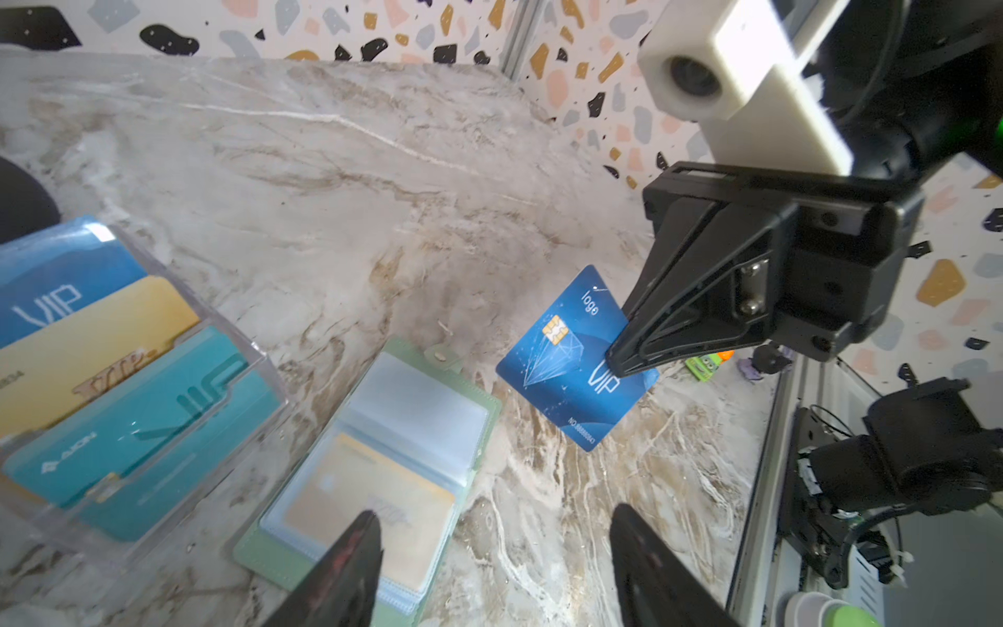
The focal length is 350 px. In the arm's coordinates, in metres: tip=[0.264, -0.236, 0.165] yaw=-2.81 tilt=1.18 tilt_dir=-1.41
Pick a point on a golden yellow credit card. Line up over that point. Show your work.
Golden yellow credit card: pixel (92, 358)
Spot straight below the gripper: (395, 591)
Offset right in the picture ≈ -0.161 m
Offset up in the picture ≈ 0.078 m
Picture right, in the arm's axes = (cos(yaw), sin(yaw)) = (cos(-2.81), sin(-2.81)) = (-0.946, -0.326)
Picture up, in the arm's axes = (-sin(yaw), cos(yaw)) = (0.326, -0.946)
Move = offset right × picture right + offset up × picture up = -0.161 × (-0.946, -0.326) + 0.078 × (0.326, -0.946) = (0.178, -0.021) m
Target = tip + move = (0.264, -0.236) + (0.178, -0.021) = (0.442, -0.257) m
Length of the move = √(0.178² + (-0.021)²) = 0.179 m
Lined up before moving (within 0.02 m)? 0.179 ≥ 0.02, so no
